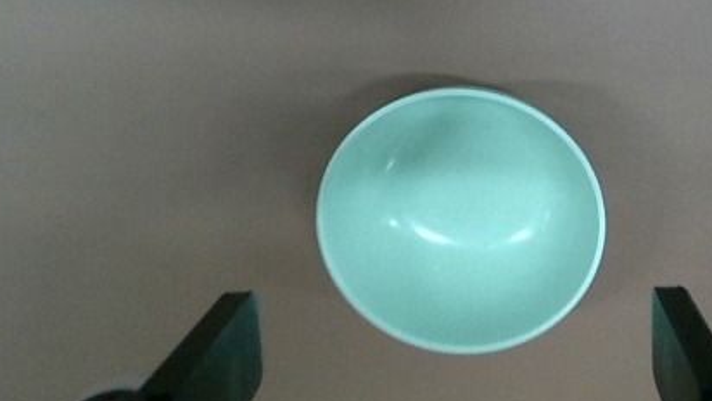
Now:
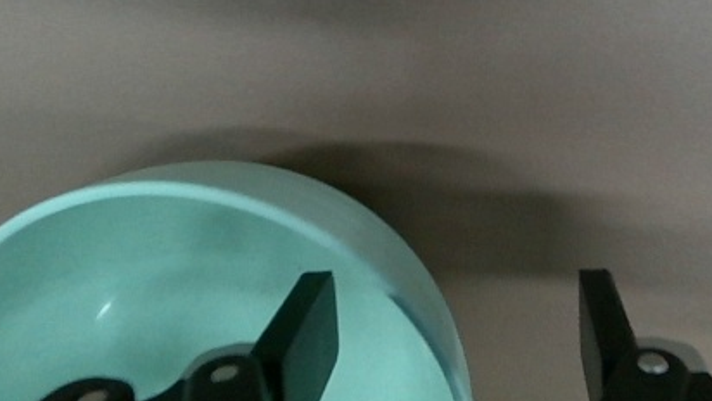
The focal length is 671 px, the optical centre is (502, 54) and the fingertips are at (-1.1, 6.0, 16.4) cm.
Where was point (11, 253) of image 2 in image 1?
[355, 142]
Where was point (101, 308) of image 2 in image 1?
[389, 163]
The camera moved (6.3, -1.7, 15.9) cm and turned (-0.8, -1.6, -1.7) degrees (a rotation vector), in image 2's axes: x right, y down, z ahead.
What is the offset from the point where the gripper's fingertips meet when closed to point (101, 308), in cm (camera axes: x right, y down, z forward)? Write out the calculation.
Same point in image 1: (389, 163)
Lens distortion: small
With the camera's turn undone = (389, 163) rotated by (0.8, 1.6, 1.7) degrees = (405, 150)
Shift in x = 405 - 101 = 304 px
Pixels from centre = 405 - 502 = -97 px
Depth = (focal length * move right - pixels from centre * move ahead) / shift = (671 * 6.3 - (-97) * 15.9) / 304 = (4227.3 - (-1542.3)) / 304 = 5769.6 / 304 = 19.0 cm
Right of the camera ≈ -11.5 cm
Down from the camera ≈ 7.3 cm
Offset = (right, down, depth) - fingertips = (-11.5, 7.3, 19.0) - (-1.1, 6.0, 16.4) = (-10.4, 1.3, 2.6) cm
If I closed now, would that point be between the fingertips? no
